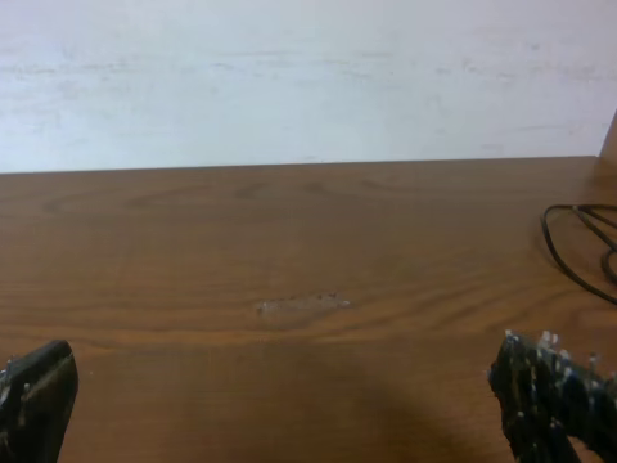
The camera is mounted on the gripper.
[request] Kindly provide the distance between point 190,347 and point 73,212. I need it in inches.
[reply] 11.0
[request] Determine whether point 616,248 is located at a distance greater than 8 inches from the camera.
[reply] yes
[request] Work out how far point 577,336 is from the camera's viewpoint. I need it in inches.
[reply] 13.6
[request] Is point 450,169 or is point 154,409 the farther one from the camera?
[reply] point 450,169
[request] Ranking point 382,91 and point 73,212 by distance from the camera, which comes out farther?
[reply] point 382,91
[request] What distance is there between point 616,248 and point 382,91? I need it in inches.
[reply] 13.0
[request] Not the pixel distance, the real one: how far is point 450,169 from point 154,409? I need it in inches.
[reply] 20.3
